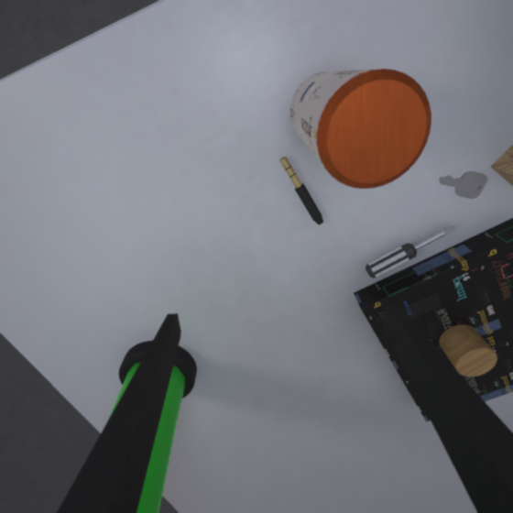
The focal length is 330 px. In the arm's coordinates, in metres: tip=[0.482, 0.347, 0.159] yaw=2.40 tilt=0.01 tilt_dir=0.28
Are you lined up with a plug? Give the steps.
Plug: at (302, 192)
Where the gripper would land: (267, 198)
Offset right in the image ≈ 0.031 m
Offset up in the image ≈ 0.007 m
Image right, in the arm's axes = (cos(yaw), sin(yaw)) = (cos(2.40), sin(2.40)) = (-0.737, 0.675)
Image up, in the arm's axes = (-sin(yaw), cos(yaw)) = (-0.675, -0.737)
Move = offset right × image right + offset up × image up = 0.031 × (-0.737, 0.675) + 0.007 × (-0.675, -0.737) = (-0.028, 0.016) m
Goal = tip + move = (0.482, 0.347) + (-0.028, 0.016) = (0.454, 0.363) m
Distance to move = √((-0.028)² + 0.016²) = 0.032 m
Lined up (within 0.02 m)? 0.032 ≥ 0.02, so no
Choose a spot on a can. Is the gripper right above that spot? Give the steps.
Can: at (363, 124)
Where the gripper would land: (267, 198)
Offset right in the image ≈ 0.040 m
Offset up in the image ≈ 0.079 m
Image right, in the arm's axes = (cos(yaw), sin(yaw)) = (cos(2.40), sin(2.40)) = (-0.737, 0.675)
Image up, in the arm's axes = (-sin(yaw), cos(yaw)) = (-0.675, -0.737)
Move = offset right × image right + offset up × image up = 0.040 × (-0.737, 0.675) + 0.079 × (-0.675, -0.737) = (-0.083, -0.031) m
Goal = tip + move = (0.482, 0.347) + (-0.083, -0.031) = (0.399, 0.316) m
Distance to move = √((-0.083)² + (-0.031)²) = 0.089 m
Lined up (within 0.02 m)? 0.089 ≥ 0.02, so no
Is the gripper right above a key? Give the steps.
Key: at (466, 184)
Where the gripper would land: (267, 198)
Offset right in the image ≈ 0.180 m
Offset up in the image ≈ 0.005 m
Image right, in the arm's axes = (cos(yaw), sin(yaw)) = (cos(2.40), sin(2.40)) = (-0.737, 0.675)
Image up, in the arm's axes = (-sin(yaw), cos(yaw)) = (-0.675, -0.737)
Move = offset right × image right + offset up × image up = 0.180 × (-0.737, 0.675) + 0.005 × (-0.675, -0.737) = (-0.136, 0.118) m
Goal = tip + move = (0.482, 0.347) + (-0.136, 0.118) = (0.346, 0.465) m
Distance to move = √((-0.136)² + 0.118²) = 0.180 m
Lined up (within 0.02 m)? 0.180 ≥ 0.02, so no
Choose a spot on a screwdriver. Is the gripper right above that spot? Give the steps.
Screwdriver: at (401, 255)
Where the gripper would land: (267, 198)
Offset right in the image ≈ 0.128 m
Offset up in the image ≈ -0.058 m
Image right, in the arm's axes = (cos(yaw), sin(yaw)) = (cos(2.40), sin(2.40)) = (-0.737, 0.675)
Image up, in the arm's axes = (-sin(yaw), cos(yaw)) = (-0.675, -0.737)
Move = offset right × image right + offset up × image up = 0.128 × (-0.737, 0.675) + (-0.058) × (-0.675, -0.737) = (-0.055, 0.129) m
Goal = tip + move = (0.482, 0.347) + (-0.055, 0.129) = (0.427, 0.476) m
Distance to move = √((-0.055)² + 0.129²) = 0.140 m
Lined up (within 0.02 m)? 0.140 ≥ 0.02, so no
